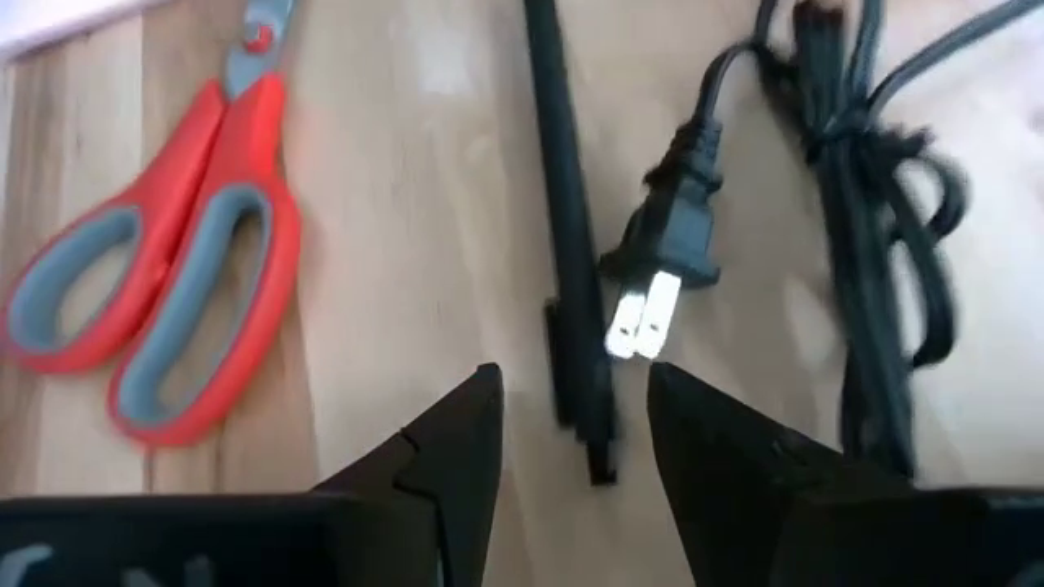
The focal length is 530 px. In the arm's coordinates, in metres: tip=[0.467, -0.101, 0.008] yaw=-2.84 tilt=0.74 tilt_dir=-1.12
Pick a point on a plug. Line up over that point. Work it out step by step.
Plug: at (663, 260)
Going straight down, the gripper lands at: (584, 391)
Offset right in the picture ~ 0.017 m
Offset up in the picture ~ 0.025 m
Picture right, in the arm's axes = (cos(yaw), sin(yaw)) = (cos(-2.84), sin(-2.84)) = (-0.955, -0.297)
Picture up, in the arm's axes = (-sin(yaw), cos(yaw)) = (0.297, -0.955)
Move = offset right * picture right + offset up * picture up = 0.017 * (-0.955, -0.297) + 0.025 * (0.297, -0.955) = (-0.009, -0.029) m
Target = tip + move = (0.467, -0.101) + (-0.009, -0.029) = (0.458, -0.130) m
Length of the move = sqrt((-0.009)**2 + (-0.029)**2) = 0.030 m
Lined up already (within 0.02 m)? 0.030 >= 0.02, so no
